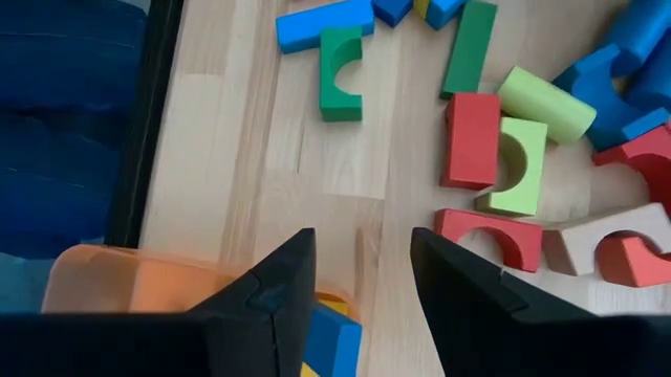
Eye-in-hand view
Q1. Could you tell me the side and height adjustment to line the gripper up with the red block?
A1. 78 millimetres to the right, then 7 millimetres up

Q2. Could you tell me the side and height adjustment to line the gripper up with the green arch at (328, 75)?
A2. 15 millimetres to the left, then 45 millimetres up

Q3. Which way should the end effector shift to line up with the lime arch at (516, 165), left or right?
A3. right

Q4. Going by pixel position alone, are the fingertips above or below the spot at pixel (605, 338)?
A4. above

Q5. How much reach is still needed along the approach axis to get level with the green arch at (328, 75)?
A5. 156 millimetres

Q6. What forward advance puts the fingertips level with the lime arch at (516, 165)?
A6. 121 millimetres

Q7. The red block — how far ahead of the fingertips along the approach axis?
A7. 120 millimetres

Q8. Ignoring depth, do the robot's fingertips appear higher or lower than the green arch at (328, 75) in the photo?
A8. lower

